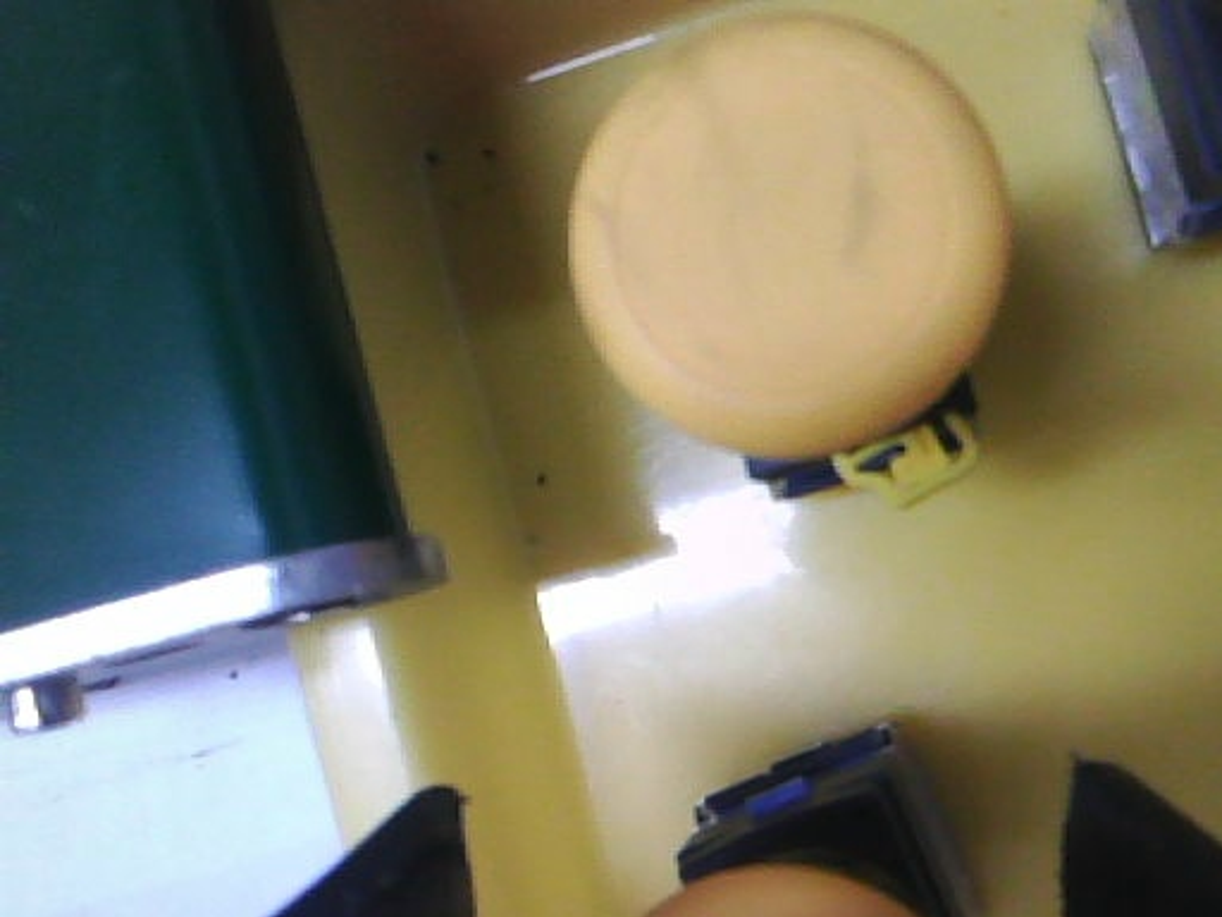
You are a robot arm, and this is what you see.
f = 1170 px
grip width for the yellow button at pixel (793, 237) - 39 millimeters.
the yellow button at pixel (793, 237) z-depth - 104 millimeters.
